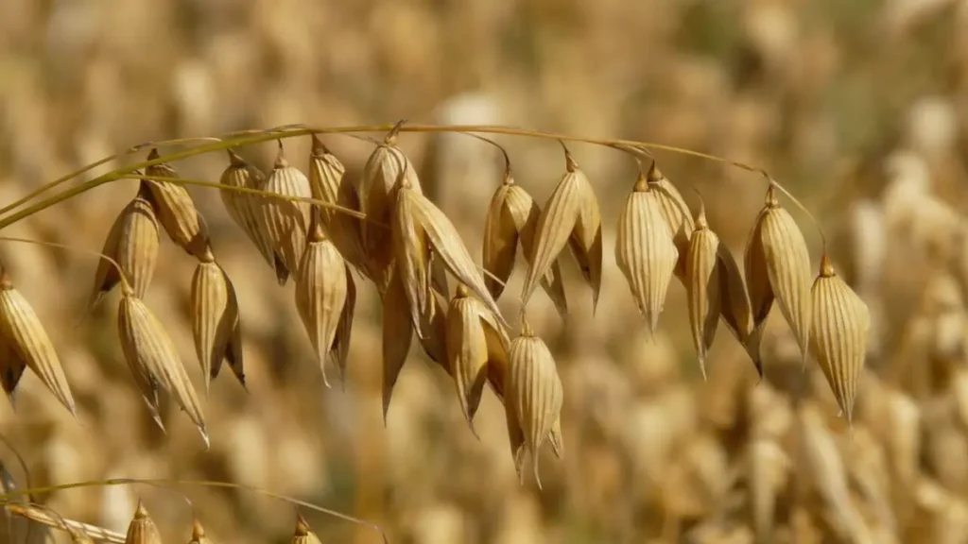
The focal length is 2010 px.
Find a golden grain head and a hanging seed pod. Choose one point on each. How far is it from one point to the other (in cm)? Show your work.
Golden grain head: at (702, 285), depth ≈ 26.9 cm
Hanging seed pod: at (779, 270), depth ≈ 26.8 cm
Gap in the image plane ≈ 1.0 cm
Depth gap = 26.9 - 26.8 = 0.1 cm
Straight-line distance = √(gap in the image plane² + depth gap²) = √(1.0² + 0.1²) = 1.0 cm
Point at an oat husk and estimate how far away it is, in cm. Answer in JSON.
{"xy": [839, 335], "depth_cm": 27.0}
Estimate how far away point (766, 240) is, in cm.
27.0
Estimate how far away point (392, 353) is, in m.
0.270
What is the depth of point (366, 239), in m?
0.272
